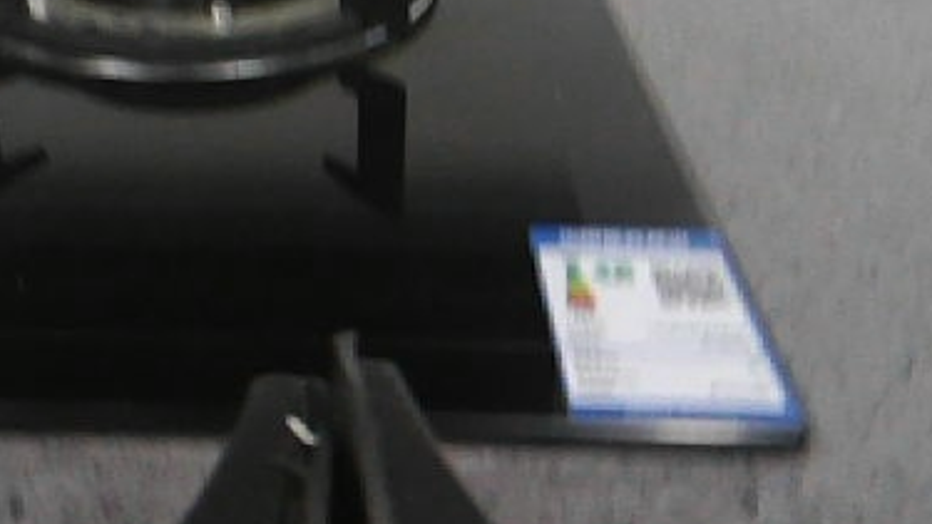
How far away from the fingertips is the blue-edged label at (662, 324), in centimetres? 16.9 centimetres
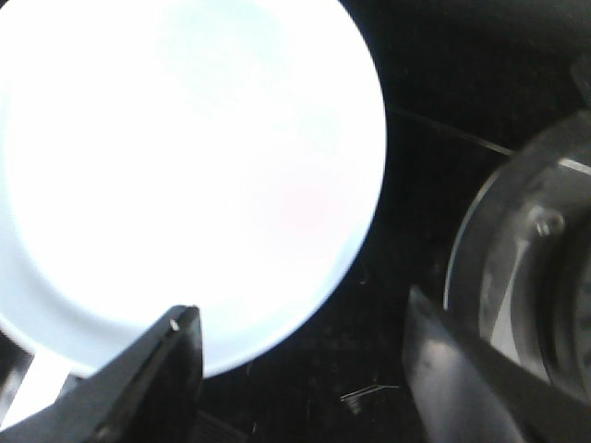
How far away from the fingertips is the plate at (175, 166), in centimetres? 11.5 centimetres
